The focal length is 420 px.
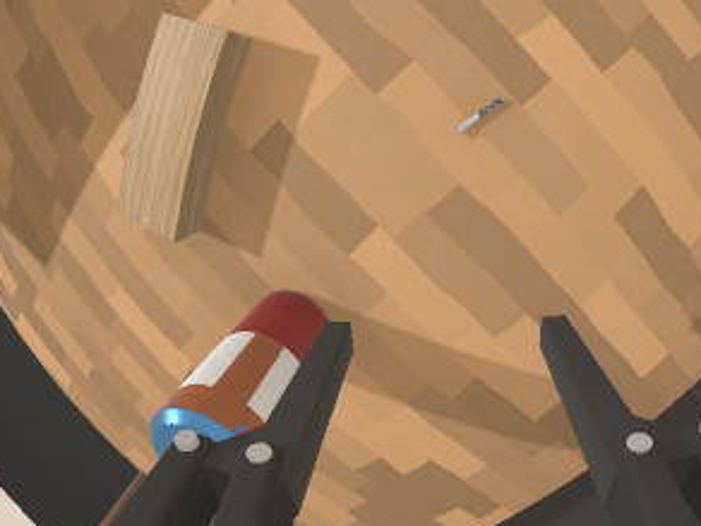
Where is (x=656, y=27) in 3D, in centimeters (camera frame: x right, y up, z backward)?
(17.6, 13.6, -17.2)

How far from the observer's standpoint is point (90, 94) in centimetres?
26.4

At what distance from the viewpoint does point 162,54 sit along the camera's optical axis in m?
0.209

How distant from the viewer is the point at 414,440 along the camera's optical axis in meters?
0.296

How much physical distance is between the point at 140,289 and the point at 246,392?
0.178 m

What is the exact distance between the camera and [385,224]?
0.807 feet

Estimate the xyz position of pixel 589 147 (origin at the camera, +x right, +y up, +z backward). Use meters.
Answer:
(0.135, 0.064, -0.206)

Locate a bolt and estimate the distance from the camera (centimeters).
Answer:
[478,116], 21.0 centimeters

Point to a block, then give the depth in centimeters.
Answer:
[178, 126], 22.0 centimeters

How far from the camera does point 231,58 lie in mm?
216

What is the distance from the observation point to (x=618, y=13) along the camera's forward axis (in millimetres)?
176

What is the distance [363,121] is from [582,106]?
126 mm

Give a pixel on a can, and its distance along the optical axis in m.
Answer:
[243,373], 0.182 m

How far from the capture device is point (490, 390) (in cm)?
26.9

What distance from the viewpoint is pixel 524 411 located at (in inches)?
10.67
